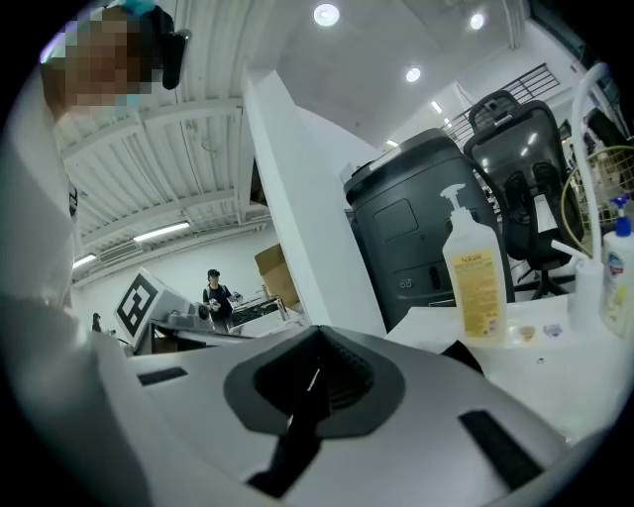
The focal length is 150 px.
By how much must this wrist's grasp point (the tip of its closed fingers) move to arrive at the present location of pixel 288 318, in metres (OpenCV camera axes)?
(-0.189, 0.354, 0.796)

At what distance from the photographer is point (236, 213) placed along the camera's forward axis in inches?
128.30

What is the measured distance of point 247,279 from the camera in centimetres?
351.4

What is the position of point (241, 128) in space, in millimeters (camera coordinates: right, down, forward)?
(-859, -1390, 1239)

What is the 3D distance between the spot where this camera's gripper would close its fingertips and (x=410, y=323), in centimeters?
39.6

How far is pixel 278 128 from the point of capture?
58.1 cm

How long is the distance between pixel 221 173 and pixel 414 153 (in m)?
2.768

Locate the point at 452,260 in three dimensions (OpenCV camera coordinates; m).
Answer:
(0.230, 0.011, 0.210)

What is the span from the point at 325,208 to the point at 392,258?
1.119 feet

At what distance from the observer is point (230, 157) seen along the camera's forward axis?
183.9 centimetres

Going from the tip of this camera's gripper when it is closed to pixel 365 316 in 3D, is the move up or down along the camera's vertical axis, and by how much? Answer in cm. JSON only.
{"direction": "down", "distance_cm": 19.8}

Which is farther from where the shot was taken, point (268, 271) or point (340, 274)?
point (268, 271)

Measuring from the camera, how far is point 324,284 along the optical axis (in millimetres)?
519

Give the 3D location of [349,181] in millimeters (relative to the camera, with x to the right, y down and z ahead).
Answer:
(121, -298, 569)

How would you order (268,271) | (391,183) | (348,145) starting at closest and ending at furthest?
(391,183) < (268,271) < (348,145)

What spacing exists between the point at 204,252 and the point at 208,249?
0.130 meters

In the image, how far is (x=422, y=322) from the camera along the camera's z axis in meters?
0.342

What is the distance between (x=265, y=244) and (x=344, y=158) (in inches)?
110.36

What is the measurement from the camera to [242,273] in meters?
3.516

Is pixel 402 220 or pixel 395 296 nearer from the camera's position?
pixel 402 220

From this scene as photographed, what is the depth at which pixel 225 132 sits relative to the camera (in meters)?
1.392

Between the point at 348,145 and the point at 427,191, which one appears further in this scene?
the point at 348,145

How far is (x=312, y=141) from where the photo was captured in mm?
656

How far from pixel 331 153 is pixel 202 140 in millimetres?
1883

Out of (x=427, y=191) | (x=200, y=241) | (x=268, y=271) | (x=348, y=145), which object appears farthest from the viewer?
(x=200, y=241)

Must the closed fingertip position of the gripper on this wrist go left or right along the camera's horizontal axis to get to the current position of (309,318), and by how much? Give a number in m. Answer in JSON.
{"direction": "left", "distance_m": 0.041}

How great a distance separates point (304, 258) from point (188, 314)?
421 mm
